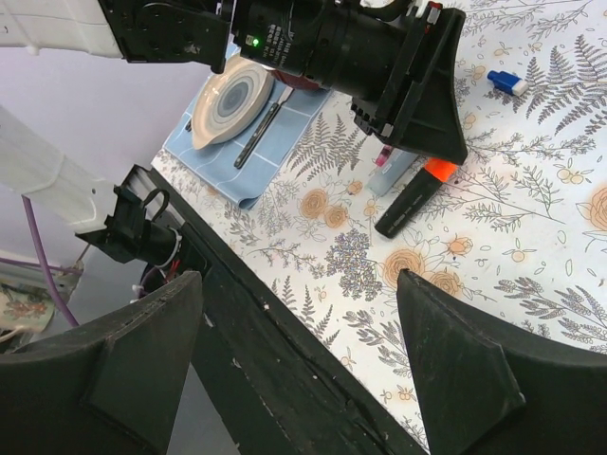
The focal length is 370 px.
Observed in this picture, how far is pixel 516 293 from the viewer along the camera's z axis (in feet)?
0.948

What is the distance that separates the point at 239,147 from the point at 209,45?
0.355 m

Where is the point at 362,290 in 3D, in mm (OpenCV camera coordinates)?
(59, 59, 371)

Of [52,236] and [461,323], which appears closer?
[461,323]

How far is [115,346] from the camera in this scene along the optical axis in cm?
8.0

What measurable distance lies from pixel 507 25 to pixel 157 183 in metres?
0.619

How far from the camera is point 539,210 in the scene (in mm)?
301

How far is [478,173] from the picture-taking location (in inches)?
13.49

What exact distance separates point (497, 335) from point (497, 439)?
0.84 inches

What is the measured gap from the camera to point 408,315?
13.3 centimetres

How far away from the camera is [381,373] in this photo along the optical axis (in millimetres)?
329

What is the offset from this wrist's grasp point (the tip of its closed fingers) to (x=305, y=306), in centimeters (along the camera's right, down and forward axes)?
(0.4, 6.2, 25.6)

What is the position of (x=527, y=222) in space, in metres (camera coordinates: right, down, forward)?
(0.183, -0.008, 0.302)

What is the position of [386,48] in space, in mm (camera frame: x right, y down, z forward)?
(58, -127, 258)

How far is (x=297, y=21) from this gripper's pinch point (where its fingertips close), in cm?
17.9

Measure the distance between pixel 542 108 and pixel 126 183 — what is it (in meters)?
0.774

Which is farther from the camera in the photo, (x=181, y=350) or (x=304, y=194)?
(x=304, y=194)

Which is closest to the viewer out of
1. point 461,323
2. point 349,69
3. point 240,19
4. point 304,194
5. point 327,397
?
point 461,323

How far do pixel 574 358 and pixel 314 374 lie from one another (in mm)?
331

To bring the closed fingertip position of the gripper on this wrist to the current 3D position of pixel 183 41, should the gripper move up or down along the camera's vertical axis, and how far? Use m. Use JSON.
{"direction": "up", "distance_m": 0.141}

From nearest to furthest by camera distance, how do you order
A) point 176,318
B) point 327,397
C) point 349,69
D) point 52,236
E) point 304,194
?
point 176,318 → point 349,69 → point 327,397 → point 304,194 → point 52,236

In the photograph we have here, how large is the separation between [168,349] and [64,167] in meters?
0.410

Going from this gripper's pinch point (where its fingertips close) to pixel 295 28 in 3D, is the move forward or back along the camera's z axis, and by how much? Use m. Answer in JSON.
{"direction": "forward", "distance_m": 0.092}

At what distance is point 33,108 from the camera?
2.151 feet

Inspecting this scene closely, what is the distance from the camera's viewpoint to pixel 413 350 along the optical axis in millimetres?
128

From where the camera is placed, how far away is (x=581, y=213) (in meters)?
0.282

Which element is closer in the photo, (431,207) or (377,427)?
(377,427)
